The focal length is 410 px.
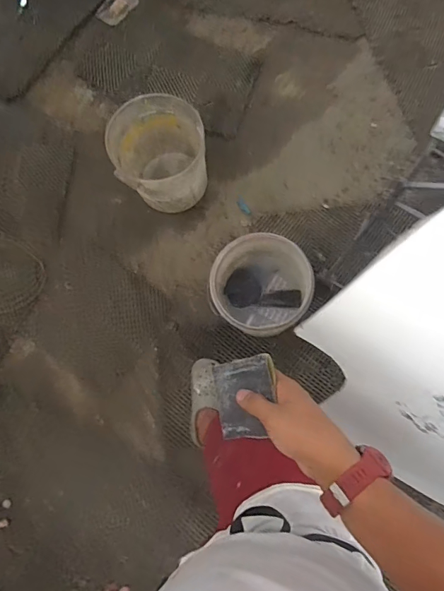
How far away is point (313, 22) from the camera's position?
1718 millimetres

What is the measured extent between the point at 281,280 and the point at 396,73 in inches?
40.66

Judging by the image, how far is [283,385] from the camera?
1.504 ft

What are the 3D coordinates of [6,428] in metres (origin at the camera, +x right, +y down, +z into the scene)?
(-0.718, 0.451, 1.471)

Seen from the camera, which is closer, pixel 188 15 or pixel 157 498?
pixel 157 498

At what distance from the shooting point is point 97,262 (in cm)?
156.3

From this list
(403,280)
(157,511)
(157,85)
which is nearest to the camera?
(403,280)

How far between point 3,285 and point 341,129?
4.675ft

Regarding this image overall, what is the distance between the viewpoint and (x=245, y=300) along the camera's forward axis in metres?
1.376

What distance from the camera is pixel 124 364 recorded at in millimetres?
1506

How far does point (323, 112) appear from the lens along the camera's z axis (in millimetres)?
1646

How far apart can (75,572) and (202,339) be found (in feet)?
2.705

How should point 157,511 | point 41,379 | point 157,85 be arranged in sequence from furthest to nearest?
1. point 157,85
2. point 41,379
3. point 157,511

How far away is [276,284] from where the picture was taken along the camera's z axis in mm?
1369

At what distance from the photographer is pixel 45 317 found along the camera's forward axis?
5.096ft

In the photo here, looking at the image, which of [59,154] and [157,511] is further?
[59,154]

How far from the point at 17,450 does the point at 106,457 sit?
11.47 inches

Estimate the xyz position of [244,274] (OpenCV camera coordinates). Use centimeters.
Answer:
(7.8, -7.0, 137.0)

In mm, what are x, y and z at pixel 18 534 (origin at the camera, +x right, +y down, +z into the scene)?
(-641, 763, 1388)

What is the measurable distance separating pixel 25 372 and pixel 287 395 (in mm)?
1307

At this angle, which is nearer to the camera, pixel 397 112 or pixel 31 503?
pixel 31 503

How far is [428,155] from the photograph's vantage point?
159.0 centimetres

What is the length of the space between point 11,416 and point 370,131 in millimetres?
1714
